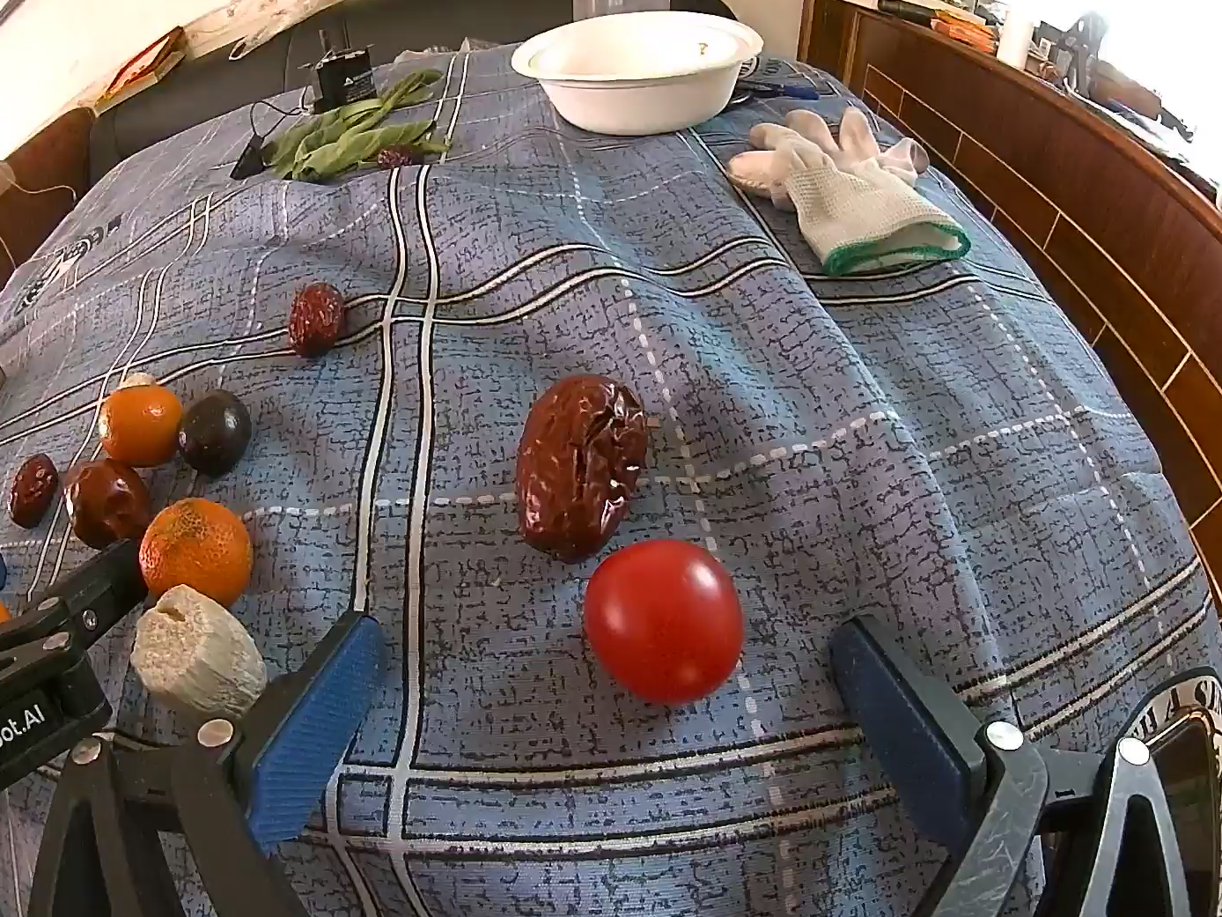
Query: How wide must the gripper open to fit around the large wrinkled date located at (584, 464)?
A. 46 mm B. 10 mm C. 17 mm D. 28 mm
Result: D.
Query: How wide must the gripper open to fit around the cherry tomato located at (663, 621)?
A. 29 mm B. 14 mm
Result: A.
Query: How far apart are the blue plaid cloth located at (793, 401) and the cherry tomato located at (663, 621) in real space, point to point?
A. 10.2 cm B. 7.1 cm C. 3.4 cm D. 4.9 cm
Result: B.
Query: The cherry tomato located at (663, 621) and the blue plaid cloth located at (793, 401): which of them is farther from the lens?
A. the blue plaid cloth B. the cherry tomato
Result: A.
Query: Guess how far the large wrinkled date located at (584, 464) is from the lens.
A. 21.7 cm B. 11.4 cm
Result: B.
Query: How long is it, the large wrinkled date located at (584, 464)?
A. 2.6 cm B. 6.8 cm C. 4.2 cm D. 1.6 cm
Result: C.
